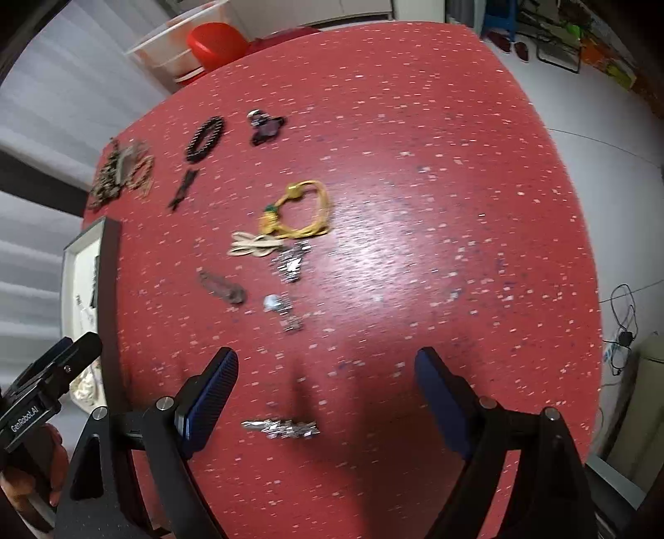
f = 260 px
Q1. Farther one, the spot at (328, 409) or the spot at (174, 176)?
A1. spot at (174, 176)

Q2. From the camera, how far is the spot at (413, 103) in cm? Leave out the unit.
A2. 19.3

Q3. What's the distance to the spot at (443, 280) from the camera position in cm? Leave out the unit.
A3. 17.1

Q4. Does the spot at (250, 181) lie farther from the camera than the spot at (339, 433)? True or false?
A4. True.

